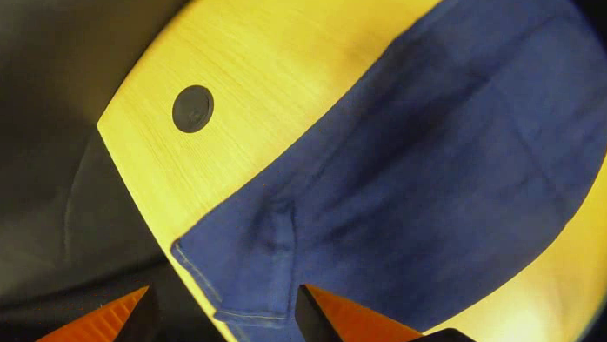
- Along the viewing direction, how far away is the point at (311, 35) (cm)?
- about 21.2 cm
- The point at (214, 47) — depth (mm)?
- about 232 mm
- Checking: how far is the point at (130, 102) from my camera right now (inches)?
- about 9.9 in
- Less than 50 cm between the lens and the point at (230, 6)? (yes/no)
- yes
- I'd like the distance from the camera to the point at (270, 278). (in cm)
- about 20.4 cm
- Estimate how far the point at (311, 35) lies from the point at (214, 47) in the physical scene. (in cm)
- about 9.4 cm
